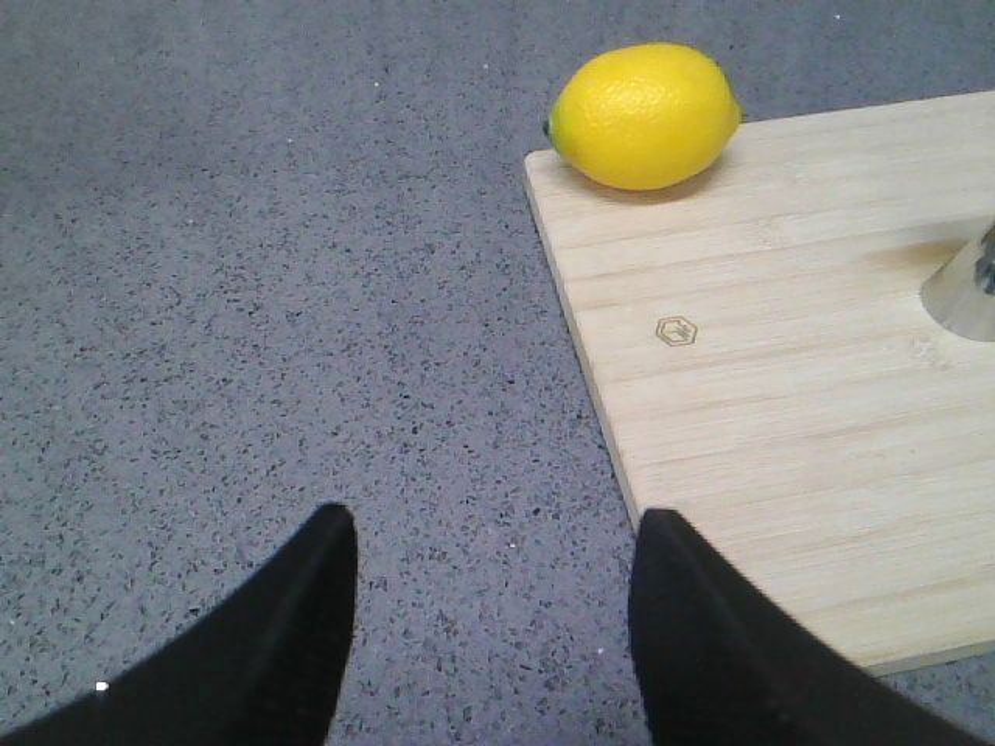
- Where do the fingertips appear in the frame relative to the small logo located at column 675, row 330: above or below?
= below
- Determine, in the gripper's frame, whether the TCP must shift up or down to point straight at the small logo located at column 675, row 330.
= down
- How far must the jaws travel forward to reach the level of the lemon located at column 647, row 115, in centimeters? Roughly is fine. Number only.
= 25
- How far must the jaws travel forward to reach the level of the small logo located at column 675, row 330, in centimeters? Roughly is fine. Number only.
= 20
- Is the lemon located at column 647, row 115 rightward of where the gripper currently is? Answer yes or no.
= yes
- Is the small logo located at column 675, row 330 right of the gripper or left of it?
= right
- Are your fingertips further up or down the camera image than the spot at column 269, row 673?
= up
